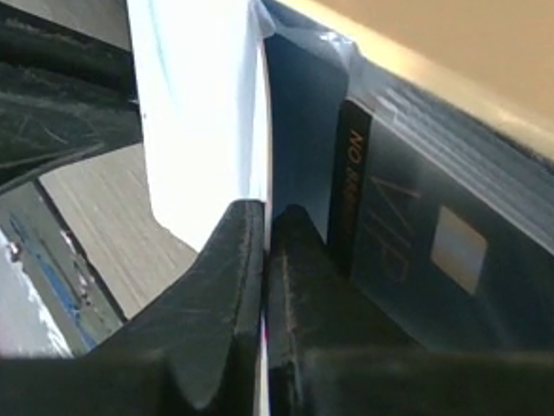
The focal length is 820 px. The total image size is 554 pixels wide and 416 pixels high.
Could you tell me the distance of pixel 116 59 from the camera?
20.8 centimetres

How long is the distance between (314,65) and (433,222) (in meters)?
0.034

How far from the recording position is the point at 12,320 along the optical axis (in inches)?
24.50

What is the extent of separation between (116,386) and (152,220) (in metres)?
0.234

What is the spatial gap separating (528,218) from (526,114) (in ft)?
0.180

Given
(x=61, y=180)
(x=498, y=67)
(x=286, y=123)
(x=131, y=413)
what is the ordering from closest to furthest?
(x=131, y=413)
(x=498, y=67)
(x=286, y=123)
(x=61, y=180)

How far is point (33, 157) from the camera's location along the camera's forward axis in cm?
21.1

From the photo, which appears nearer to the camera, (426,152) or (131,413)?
(131,413)

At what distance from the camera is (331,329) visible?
8.8 centimetres

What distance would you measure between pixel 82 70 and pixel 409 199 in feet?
0.379

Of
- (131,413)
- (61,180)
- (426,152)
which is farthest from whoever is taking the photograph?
(61,180)

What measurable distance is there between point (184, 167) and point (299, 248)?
82 mm

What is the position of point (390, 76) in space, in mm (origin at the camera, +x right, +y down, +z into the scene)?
(17, -20, 120)

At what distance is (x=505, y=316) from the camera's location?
0.111 meters

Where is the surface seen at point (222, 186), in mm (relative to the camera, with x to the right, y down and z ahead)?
(-12, -5, 183)

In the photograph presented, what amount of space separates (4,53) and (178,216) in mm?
60

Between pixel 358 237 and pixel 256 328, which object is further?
pixel 358 237

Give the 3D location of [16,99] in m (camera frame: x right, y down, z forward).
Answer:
(-0.061, -0.026, 0.190)

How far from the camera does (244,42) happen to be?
0.152 metres

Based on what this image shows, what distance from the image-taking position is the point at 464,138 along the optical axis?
11.1cm

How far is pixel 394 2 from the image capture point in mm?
63

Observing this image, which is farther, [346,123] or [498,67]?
[346,123]

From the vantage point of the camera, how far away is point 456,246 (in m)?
0.115
